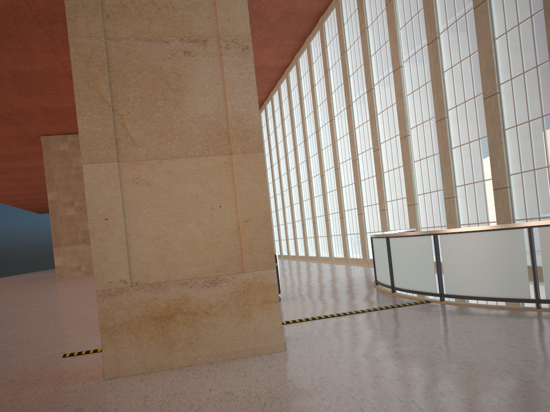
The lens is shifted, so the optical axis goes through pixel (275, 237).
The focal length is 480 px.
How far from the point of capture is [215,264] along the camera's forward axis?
8173 millimetres

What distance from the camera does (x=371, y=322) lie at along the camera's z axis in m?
10.1

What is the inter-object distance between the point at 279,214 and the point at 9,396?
45818 mm

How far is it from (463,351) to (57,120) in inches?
2127

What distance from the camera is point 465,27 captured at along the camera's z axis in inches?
751

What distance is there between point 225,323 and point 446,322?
432 cm

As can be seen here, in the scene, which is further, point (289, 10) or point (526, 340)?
point (289, 10)

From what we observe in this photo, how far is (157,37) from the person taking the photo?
26.4ft

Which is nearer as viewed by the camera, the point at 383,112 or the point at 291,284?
the point at 291,284

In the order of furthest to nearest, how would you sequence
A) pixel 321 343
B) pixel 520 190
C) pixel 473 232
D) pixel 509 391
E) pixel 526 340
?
1. pixel 520 190
2. pixel 473 232
3. pixel 321 343
4. pixel 526 340
5. pixel 509 391

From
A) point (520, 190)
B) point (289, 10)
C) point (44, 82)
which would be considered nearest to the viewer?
point (520, 190)

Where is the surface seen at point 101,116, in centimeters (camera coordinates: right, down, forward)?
(-284, -199, 779)

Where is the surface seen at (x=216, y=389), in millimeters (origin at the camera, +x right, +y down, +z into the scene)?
(-805, 2103, 6565)

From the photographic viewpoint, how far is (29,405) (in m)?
6.75

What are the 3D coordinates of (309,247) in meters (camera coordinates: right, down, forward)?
(3.13, 0.90, 42.88)

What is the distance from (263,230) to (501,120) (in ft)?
43.4

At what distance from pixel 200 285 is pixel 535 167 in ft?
44.3

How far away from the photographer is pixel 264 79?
45.7 metres

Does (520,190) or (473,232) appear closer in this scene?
(473,232)

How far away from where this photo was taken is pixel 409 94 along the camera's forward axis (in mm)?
23760

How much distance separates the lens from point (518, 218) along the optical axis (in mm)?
17329

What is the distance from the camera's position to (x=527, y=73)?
16.2m

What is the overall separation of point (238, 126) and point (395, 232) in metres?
12.5
